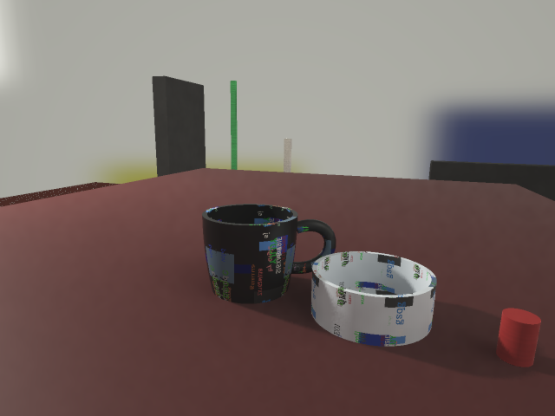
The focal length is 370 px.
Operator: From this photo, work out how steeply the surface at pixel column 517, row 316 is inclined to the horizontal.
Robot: 2°
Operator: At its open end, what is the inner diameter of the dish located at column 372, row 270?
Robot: 7.6 cm
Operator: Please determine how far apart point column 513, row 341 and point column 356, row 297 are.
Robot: 8.7 cm
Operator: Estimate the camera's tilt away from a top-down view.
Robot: 78°
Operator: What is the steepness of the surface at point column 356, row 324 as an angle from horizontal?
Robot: 90°
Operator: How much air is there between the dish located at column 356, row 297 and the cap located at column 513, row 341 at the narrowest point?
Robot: 3.7 cm
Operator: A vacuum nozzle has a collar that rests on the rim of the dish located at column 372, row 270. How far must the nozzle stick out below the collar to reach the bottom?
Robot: 2.9 cm
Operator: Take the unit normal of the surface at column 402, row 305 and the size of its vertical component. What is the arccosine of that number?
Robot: 90°
